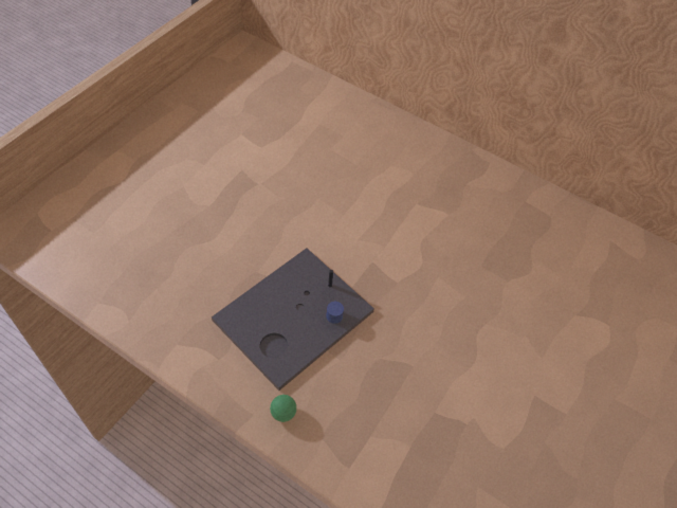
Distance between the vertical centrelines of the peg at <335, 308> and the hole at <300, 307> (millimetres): 55 mm
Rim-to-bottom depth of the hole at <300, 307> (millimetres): 3 mm
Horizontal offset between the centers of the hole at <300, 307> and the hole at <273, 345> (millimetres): 76 mm
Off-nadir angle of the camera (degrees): 36 degrees
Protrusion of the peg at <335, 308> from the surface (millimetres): 24 mm
